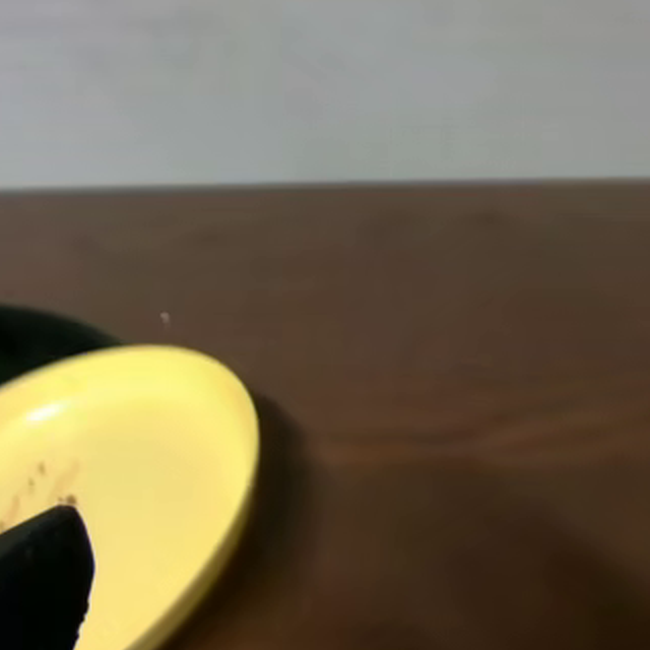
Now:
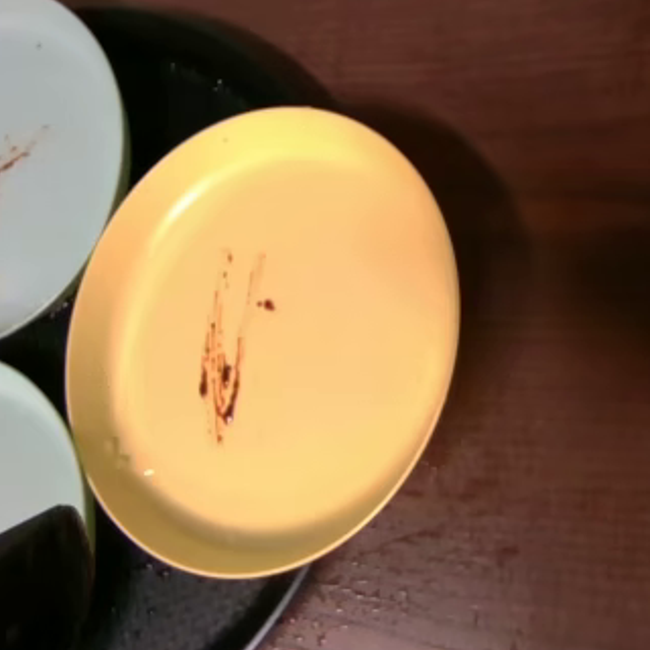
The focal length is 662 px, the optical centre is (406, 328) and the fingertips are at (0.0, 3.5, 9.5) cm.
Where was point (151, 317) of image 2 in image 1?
out of view
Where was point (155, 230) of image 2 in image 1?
out of view
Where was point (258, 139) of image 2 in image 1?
[103, 375]
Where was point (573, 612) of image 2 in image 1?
out of view
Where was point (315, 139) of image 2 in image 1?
[155, 372]
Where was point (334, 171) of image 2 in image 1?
[164, 399]
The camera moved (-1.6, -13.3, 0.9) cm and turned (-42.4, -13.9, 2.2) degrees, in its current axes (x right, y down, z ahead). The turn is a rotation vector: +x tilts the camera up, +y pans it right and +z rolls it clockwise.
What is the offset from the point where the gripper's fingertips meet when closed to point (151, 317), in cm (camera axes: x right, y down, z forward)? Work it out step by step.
In image 1: out of view, so can't triangulate
Depth by eye ≈ 29.6 cm
Right of the camera = (x - centre x) · depth / focal length = (151 - 406) · 29.6 / 662 = -11.4 cm
Down from the camera = (y - centre y) · depth / focal length = (317 - 328) · 29.6 / 662 = -0.5 cm
Offset = (right, down, depth) - fingertips = (-11.4, -0.5, 29.6) - (0.0, 3.5, 9.5) = (-11.4, -4.0, 20.1) cm
Would the fingertips close on that exact spot? no
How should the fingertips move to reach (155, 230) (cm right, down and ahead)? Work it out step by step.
In image 1: out of view, so can't triangulate
Depth by eye ≈ 29.6 cm
Right of the camera = (x - centre x) · depth / focal length = (155 - 406) · 29.6 / 662 = -11.2 cm
Down from the camera = (y - centre y) · depth / focal length = (230 - 328) · 29.6 / 662 = -4.4 cm
Offset = (right, down, depth) - fingertips = (-11.2, -4.4, 29.6) - (0.0, 3.5, 9.5) = (-11.2, -7.9, 20.1) cm
Would the fingertips close on that exact spot? no
